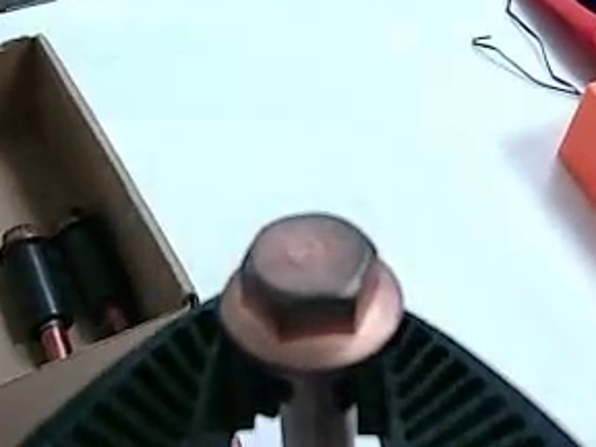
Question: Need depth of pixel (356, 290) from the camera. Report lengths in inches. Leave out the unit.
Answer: 4.5

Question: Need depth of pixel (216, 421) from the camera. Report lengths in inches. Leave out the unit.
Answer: 4.4

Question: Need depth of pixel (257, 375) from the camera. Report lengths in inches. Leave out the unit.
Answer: 4.7

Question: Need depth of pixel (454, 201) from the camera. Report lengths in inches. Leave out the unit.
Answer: 17.3

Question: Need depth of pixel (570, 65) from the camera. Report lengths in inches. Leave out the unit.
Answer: 19.8

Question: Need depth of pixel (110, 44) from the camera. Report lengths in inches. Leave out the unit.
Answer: 18.8

